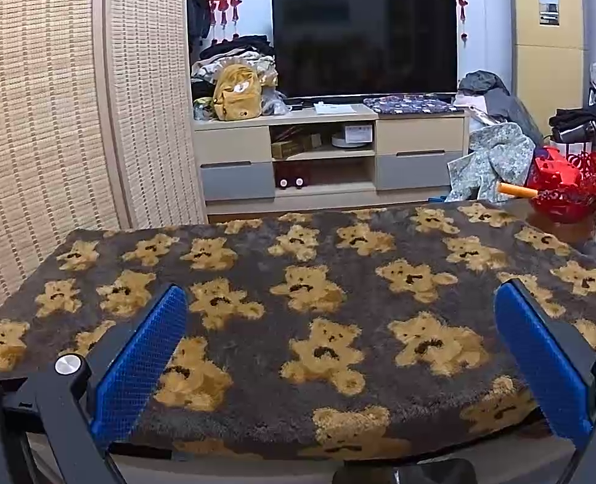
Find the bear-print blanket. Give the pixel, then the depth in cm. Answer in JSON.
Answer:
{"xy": [318, 274], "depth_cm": 62.7}

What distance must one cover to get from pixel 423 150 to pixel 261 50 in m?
1.041

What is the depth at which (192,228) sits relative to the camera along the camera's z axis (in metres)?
0.823

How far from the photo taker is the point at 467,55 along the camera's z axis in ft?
6.548

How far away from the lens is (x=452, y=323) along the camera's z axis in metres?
0.476

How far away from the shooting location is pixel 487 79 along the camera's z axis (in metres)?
1.874

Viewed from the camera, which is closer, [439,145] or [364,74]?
[439,145]

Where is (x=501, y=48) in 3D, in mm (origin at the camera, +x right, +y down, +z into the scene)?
(1287, -1199, 1927)

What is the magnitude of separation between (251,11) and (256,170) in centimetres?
100.1

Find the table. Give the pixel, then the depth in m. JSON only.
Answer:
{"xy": [559, 221], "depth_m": 0.687}

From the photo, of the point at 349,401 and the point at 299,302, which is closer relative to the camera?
the point at 349,401

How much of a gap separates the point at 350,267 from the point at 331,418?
1.013ft

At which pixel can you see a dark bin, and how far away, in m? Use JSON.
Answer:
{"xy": [408, 483], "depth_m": 0.423}

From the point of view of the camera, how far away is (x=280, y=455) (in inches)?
15.22

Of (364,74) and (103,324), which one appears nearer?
(103,324)

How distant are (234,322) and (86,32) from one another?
0.759 metres

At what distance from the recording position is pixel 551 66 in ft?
5.265

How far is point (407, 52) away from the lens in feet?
6.190

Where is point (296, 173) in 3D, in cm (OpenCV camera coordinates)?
(-1.1, -34.8, 192.9)

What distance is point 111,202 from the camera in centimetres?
91.9
